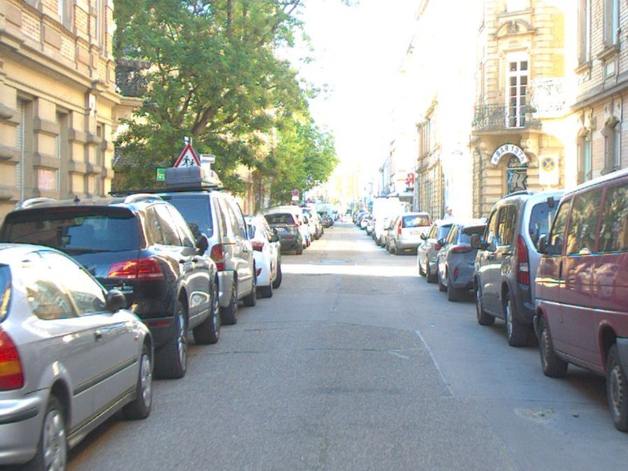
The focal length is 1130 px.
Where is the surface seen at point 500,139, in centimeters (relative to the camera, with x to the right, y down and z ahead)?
(746, -365, 4472)

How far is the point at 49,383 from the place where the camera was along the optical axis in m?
6.05

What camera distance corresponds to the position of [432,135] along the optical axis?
7568 cm

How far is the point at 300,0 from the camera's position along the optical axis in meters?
42.4

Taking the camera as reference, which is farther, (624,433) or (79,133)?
(79,133)

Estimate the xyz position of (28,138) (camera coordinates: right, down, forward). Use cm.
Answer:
(-554, -180, 2228)

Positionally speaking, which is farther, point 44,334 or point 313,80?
point 313,80

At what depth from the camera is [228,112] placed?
145ft

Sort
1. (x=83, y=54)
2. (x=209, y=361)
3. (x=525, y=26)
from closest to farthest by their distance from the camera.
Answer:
(x=209, y=361) → (x=83, y=54) → (x=525, y=26)

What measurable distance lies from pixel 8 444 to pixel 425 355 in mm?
7287

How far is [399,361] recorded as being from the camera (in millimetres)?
11945

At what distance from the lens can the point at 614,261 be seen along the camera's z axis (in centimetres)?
847

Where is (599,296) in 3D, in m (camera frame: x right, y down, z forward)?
(2.28, 0.47, 8.94)

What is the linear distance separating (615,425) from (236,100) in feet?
114

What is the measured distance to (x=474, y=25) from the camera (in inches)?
2022

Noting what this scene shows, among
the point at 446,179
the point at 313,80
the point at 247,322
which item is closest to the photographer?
the point at 247,322

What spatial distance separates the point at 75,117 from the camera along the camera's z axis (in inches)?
991

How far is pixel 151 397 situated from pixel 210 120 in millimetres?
36448

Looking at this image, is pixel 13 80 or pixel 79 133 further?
pixel 79 133

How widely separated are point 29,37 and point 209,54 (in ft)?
59.6

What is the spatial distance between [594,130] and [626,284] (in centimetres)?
1922

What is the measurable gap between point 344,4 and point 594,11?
15.5 meters

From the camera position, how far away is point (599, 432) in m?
8.15
